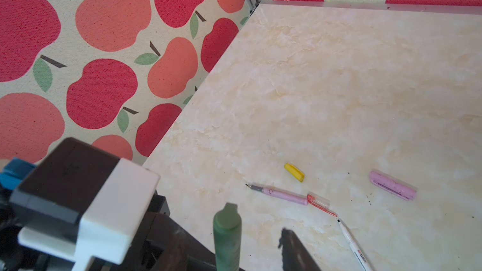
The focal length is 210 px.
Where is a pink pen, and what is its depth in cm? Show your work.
Position in the image: (269, 190)
Endpoints: (245, 184), (308, 201)
Size in the image = √((308 - 245)² + (201 - 184)²) = 65 px
True size ≈ 12.1 cm
Distance = focal length × true size / size in the image = 210 × 12.1 / 65 = 39.1 cm
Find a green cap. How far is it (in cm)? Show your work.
Position in the image: (227, 218)
Endpoints: (215, 248), (240, 248)
Size in the image = 240 - 215 = 25 px
True size ≈ 1.1 cm
Distance = focal length × true size / size in the image = 210 × 1.1 / 25 = 9.2 cm
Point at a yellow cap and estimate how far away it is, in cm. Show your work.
Position in the image: (290, 168)
Endpoints: (285, 164), (303, 178)
Size in the image = √((303 - 285)² + (178 - 164)²) = 23 px
True size ≈ 4.0 cm
Distance = focal length × true size / size in the image = 210 × 4.0 / 23 = 36.5 cm
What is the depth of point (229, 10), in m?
0.723
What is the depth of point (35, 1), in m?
0.420
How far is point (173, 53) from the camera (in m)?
0.643
